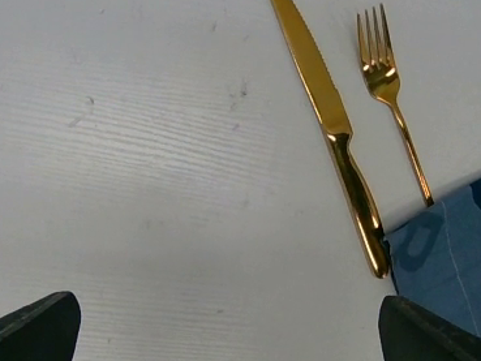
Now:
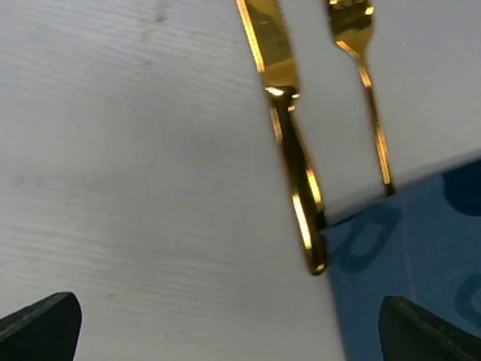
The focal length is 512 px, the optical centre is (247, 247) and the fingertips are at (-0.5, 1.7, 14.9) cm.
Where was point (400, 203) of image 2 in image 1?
[441, 210]
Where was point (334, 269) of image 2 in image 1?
[396, 269]
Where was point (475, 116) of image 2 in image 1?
out of view
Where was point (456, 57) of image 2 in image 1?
[465, 97]
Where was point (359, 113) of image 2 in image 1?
[398, 148]
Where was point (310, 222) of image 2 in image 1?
[370, 236]
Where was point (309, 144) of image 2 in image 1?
[363, 174]
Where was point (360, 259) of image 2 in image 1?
[416, 259]
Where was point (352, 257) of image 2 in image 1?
[409, 258]
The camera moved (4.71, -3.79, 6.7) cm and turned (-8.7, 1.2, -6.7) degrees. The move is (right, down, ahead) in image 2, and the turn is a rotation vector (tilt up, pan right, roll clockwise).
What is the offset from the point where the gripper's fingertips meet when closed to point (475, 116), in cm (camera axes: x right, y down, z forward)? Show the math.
Same point in image 1: out of view, so can't triangulate
Depth ≈ 28.0 cm
Right of the camera = (x − centre x) × depth / focal length = (475 − 247) × 28.0 / 512 = 12.5 cm
Down from the camera = (y − centre y) × depth / focal length = (116 − 247) × 28.0 / 512 = -7.2 cm
From the fingertips = (right, down, depth) − fingertips = (12.5, -7.2, 28.0) − (-0.5, 1.7, 14.9) = (13.0, -8.9, 13.1) cm
If I closed now, would that point be between the fingertips? no
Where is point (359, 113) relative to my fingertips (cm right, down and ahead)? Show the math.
Same point in image 1: (398, 148)
Lens distortion: small
Without the rotation = (398, 148) rotated by (8.7, -1.2, 6.7) degrees = (408, 84)
Parallax in x = 408 − 359 = 49 px
Pixels from centre = 408 − 247 = 161 px
Depth = (focal length × move right − pixels from centre × move ahead) / parallax = (512 × 4.71 − 161 × 6.7) / 49 = (2411.52 − 1078.7) / 49 = 1332.82 / 49 = 27.2 cm
Right of the camera = (x − centre x) × depth / focal length = (359 − 247) × 27.2 / 512 = 6.0 cm
Down from the camera = (y − centre y) × depth / focal length = (113 − 247) × 27.2 / 512 = -7.1 cm
From the fingertips = (right, down, depth) − fingertips = (6.0, -7.1, 27.2) − (-0.5, 1.7, 14.9) = (6.5, -8.8, 12.3) cm
If I closed now, would that point be between the fingertips? no
